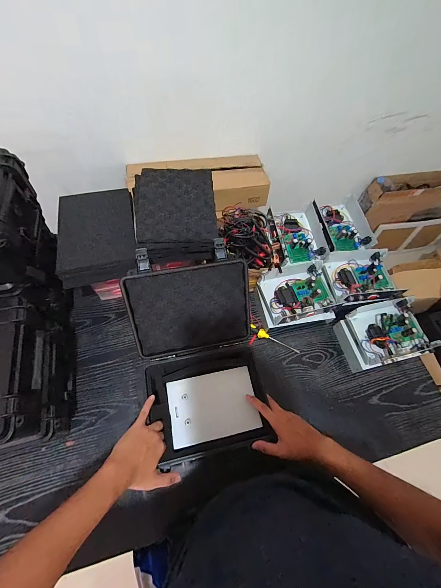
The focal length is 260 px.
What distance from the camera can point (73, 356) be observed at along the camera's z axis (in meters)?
0.699

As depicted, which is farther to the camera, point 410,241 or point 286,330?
point 410,241

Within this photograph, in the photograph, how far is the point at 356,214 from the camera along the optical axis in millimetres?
887

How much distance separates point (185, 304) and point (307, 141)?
5.682ft

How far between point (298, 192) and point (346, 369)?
1.669m

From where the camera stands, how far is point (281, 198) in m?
2.157

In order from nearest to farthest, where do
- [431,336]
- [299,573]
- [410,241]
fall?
[299,573] < [431,336] < [410,241]

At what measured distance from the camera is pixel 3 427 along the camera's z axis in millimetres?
426

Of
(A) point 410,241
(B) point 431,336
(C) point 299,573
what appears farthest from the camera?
(A) point 410,241

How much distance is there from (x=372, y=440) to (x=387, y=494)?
0.258 meters

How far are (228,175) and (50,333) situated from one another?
89.9 centimetres

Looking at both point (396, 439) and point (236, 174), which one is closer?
point (396, 439)

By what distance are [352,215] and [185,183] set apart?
588 millimetres

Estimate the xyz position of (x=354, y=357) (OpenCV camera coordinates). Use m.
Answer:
(0.375, 0.177, 0.723)

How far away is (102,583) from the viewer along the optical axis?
3.251 ft

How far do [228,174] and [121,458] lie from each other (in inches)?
41.84

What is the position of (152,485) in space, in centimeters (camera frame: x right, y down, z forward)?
(-12.6, 35.6, 48.0)

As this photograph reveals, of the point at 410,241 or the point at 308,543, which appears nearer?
the point at 308,543

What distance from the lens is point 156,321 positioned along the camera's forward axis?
59.7 centimetres

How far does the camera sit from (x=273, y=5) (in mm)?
1441

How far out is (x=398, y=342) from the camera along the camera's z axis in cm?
69.0

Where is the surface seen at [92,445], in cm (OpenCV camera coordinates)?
(-31.0, 36.8, 62.6)

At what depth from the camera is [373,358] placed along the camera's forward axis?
66.3cm
